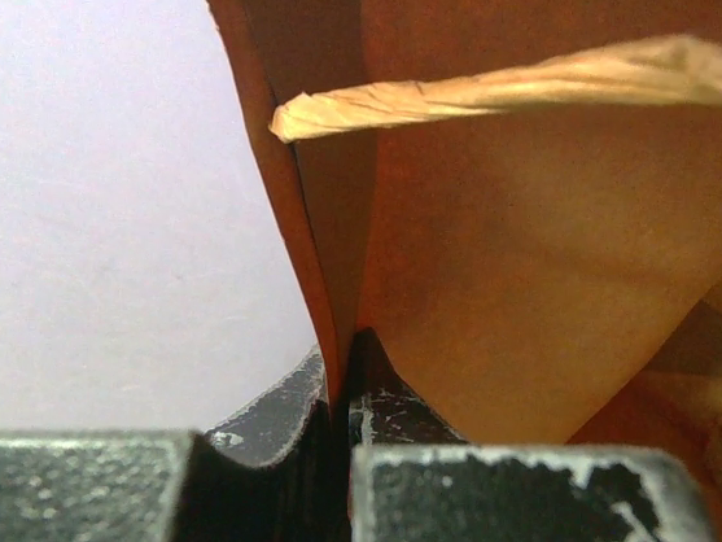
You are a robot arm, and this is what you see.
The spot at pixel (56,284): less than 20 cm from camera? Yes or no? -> No.
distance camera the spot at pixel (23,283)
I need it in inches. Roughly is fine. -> 16 in.
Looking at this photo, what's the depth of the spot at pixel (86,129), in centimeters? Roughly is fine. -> 43 cm.
